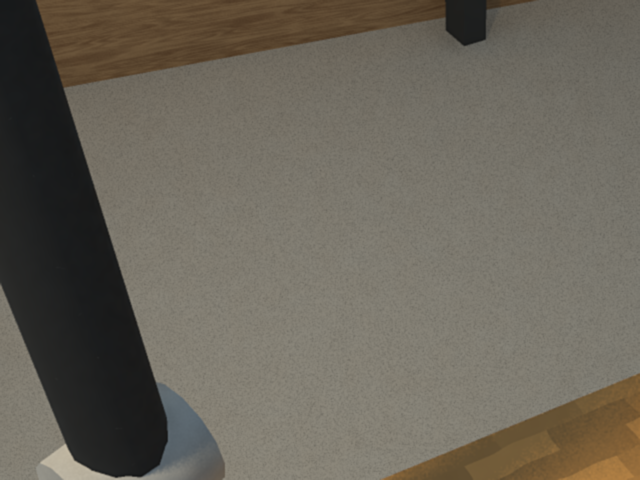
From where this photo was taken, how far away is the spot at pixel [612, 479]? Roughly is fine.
Close to 0.68 m.
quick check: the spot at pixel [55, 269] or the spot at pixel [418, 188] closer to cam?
The spot at pixel [55, 269], it seems.
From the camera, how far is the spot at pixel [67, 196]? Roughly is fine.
The camera is 0.39 m from the spot at pixel [67, 196].
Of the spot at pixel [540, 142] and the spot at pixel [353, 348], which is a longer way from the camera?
I think the spot at pixel [540, 142].
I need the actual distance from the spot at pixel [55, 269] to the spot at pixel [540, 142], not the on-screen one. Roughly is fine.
~2.20 m
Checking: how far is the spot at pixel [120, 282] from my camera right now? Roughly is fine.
Its depth is about 0.43 m.
